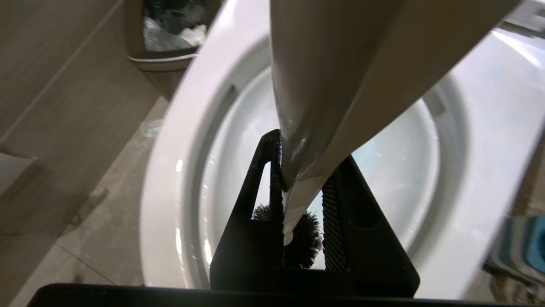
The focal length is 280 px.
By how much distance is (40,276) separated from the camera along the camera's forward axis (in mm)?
657

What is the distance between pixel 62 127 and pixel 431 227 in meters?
0.68

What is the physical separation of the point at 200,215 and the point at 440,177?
0.969 feet

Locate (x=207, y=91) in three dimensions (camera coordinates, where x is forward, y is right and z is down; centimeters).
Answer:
(31.7, -7.7, -7.1)

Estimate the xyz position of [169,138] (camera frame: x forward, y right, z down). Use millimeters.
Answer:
(302, -115, -16)

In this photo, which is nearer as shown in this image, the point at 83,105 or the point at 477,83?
the point at 477,83

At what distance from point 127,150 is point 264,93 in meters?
0.54

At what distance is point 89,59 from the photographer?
54.5cm

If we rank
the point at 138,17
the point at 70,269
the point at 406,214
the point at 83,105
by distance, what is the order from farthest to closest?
the point at 70,269 → the point at 83,105 → the point at 138,17 → the point at 406,214

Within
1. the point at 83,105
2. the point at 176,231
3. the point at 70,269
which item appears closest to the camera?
the point at 176,231

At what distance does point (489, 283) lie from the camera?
24.17 inches

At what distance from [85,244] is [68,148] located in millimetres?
254

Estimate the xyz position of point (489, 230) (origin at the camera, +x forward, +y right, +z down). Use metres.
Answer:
(0.266, 0.212, 0.076)

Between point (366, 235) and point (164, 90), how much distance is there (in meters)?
0.55

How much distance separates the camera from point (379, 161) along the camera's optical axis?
432 millimetres

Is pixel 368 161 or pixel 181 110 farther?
pixel 368 161

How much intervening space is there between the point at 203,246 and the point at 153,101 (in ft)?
1.93

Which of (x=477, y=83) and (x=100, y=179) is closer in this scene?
(x=477, y=83)

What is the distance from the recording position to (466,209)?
27.3cm

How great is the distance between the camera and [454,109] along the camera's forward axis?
321mm

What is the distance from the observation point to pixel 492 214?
10.62 inches

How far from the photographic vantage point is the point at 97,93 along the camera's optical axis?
1.959ft

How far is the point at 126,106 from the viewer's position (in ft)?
2.27
